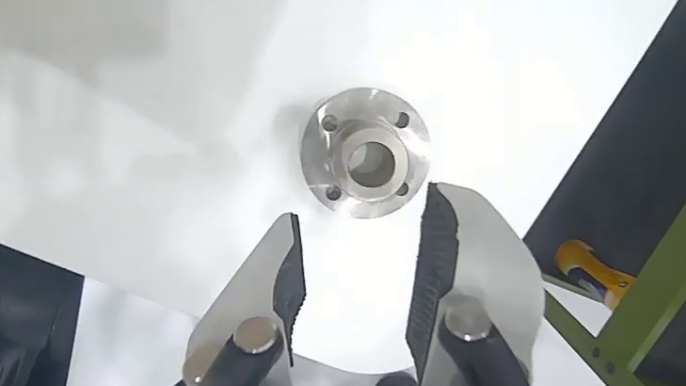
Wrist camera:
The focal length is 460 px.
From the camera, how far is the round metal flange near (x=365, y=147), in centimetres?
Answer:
About 18.9 cm.
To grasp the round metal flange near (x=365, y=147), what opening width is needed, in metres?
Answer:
Something like 0.054 m.
